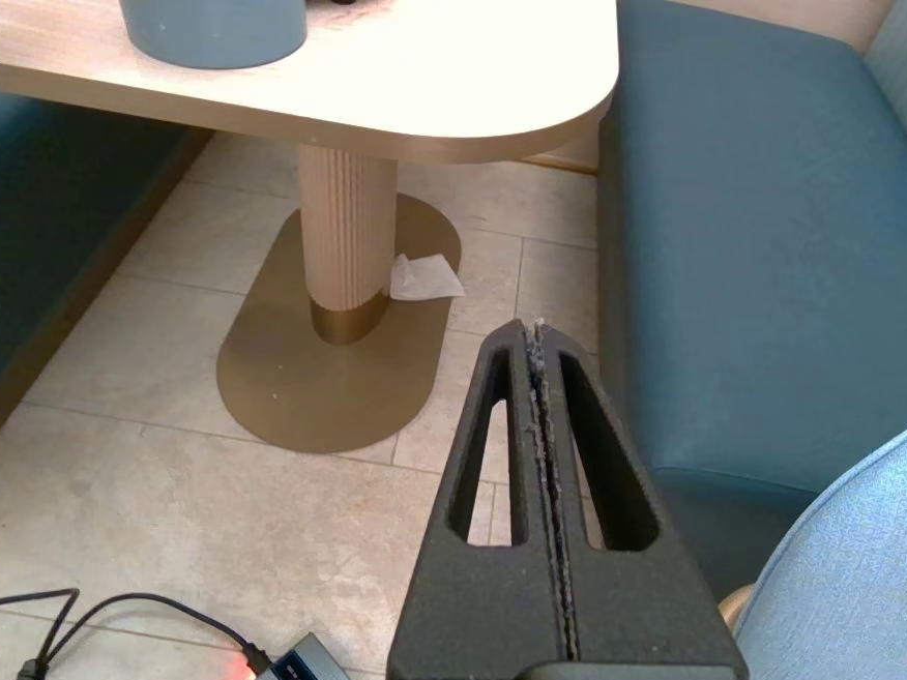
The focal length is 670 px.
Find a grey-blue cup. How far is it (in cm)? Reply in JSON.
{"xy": [213, 34], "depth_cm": 41.6}
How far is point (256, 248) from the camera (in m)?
1.35
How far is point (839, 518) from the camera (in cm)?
32.2
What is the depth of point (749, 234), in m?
0.88
